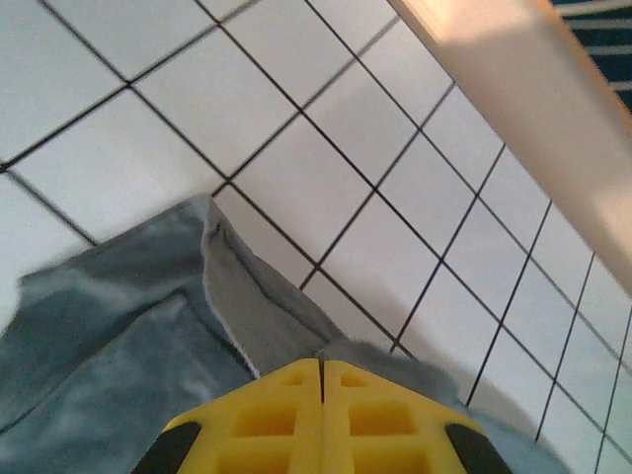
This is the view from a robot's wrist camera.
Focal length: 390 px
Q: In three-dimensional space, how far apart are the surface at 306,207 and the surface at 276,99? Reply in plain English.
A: The vector from the surface at 306,207 to the surface at 276,99 has a length of 10.0 cm.
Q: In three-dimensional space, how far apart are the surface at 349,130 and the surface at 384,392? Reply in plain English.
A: The vector from the surface at 349,130 to the surface at 384,392 has a length of 32.5 cm.
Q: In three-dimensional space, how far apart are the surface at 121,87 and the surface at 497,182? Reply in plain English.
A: The vector from the surface at 121,87 to the surface at 497,182 has a length of 39.9 cm.
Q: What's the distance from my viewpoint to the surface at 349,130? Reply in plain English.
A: In camera coordinates, the surface at 349,130 has a depth of 37.1 cm.
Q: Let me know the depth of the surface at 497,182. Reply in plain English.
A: The surface at 497,182 sits 45.8 cm from the camera.
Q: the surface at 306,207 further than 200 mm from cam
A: yep
